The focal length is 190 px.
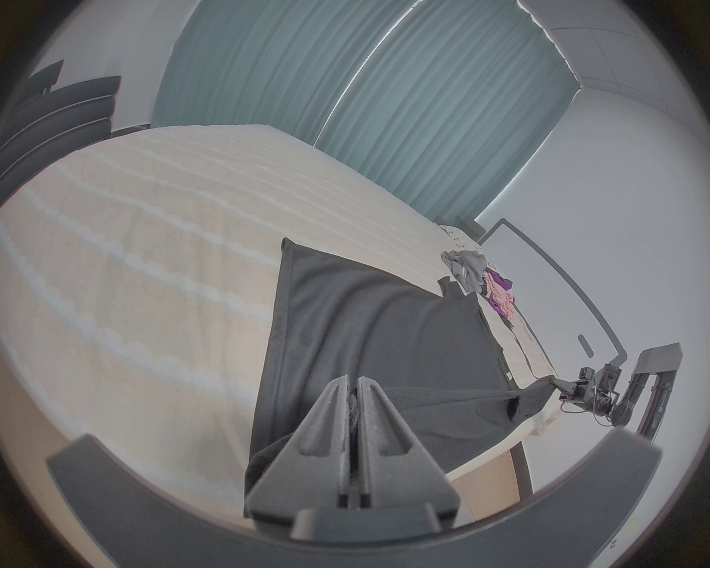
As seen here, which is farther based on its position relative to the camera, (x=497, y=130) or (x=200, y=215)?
(x=497, y=130)

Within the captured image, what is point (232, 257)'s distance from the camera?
7.84 inches

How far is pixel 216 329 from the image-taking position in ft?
0.463

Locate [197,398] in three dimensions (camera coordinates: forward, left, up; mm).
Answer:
(100, 111, -81)

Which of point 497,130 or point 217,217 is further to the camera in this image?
point 497,130

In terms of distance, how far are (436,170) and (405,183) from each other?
1.009 feet

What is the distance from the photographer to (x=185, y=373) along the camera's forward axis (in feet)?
0.345

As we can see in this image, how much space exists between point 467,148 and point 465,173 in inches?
9.33

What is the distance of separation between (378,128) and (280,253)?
5.135 ft

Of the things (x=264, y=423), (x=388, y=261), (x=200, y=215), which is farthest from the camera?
(x=388, y=261)

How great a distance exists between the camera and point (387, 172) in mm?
1491

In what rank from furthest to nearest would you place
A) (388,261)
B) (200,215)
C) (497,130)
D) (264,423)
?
(497,130), (388,261), (200,215), (264,423)

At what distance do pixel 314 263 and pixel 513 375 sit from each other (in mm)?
610

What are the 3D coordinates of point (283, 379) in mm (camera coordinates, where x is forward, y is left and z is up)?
(145, 59, -79)

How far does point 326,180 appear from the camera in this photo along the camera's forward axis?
0.607 metres

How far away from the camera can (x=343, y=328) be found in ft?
0.712

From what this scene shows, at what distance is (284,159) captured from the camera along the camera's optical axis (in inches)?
21.88

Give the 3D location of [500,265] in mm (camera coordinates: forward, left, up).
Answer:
(1337, -1198, 153)

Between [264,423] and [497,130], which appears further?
[497,130]

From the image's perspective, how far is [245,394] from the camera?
123 mm

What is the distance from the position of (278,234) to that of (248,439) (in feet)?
0.837

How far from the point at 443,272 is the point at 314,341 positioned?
0.559m

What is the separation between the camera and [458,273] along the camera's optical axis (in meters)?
0.662
